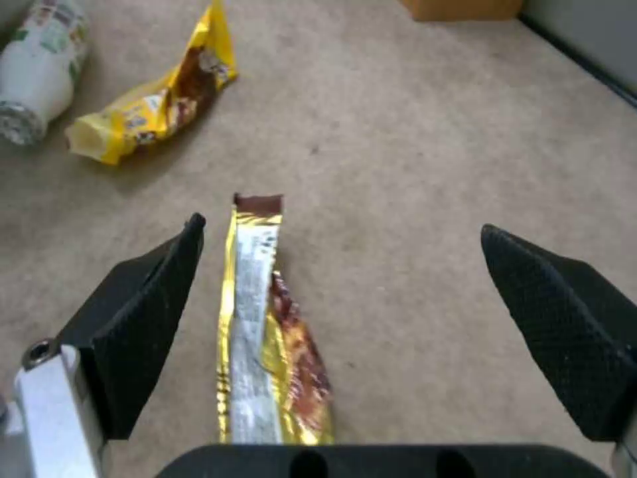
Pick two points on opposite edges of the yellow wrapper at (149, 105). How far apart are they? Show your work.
Physical size ≈ 17.8 cm
Opposite edges: (91, 157), (229, 35)
Size in pixels = √((229 − 91)² + (157 − 35)²) = 184 px
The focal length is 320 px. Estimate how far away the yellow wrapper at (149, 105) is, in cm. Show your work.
Depth = focal length × physical size / size in pixels = 320 × 17.8 / 184 = 31.0 cm
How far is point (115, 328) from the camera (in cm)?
7.3
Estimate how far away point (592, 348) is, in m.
0.075
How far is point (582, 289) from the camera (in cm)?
8.2
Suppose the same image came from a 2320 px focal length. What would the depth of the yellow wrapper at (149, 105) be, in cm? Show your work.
Depth = focal length × physical size / size in pixels = 2320 × 17.8 / 184 = 224.4 cm
